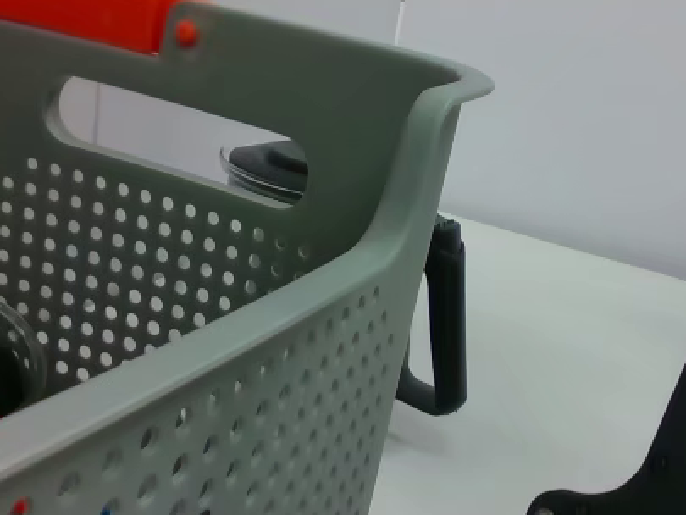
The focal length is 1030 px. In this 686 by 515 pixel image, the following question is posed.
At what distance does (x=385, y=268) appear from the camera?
0.812ft

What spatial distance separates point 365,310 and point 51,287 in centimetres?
19.2

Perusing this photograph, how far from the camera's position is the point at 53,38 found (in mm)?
391

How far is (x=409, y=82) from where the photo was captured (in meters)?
0.332

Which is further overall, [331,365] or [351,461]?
[351,461]

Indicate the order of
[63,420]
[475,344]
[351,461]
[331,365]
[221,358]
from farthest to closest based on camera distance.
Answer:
1. [475,344]
2. [351,461]
3. [331,365]
4. [221,358]
5. [63,420]

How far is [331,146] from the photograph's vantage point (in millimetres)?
353

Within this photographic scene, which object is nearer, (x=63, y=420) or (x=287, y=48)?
(x=63, y=420)

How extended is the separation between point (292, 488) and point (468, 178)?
658mm

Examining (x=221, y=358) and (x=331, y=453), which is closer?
(x=221, y=358)

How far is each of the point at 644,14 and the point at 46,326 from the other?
556mm

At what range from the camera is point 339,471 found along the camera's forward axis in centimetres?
28.7

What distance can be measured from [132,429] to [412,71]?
18.6 cm

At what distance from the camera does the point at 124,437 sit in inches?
6.95

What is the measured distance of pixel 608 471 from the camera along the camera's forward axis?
19.62 inches

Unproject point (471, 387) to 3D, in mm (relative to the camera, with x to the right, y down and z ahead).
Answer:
(71, 72, 567)

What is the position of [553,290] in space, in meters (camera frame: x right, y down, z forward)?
(0.152, 0.024, 0.741)

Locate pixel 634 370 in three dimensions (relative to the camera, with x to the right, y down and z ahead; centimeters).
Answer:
(17.7, 6.9, 62.2)

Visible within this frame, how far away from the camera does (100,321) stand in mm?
413

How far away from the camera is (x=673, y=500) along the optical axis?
25.2cm

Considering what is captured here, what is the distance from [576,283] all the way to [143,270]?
0.443 meters

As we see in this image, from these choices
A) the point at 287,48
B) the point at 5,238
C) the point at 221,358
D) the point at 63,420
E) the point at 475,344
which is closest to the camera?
the point at 63,420

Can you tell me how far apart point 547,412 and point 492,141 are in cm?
37.0
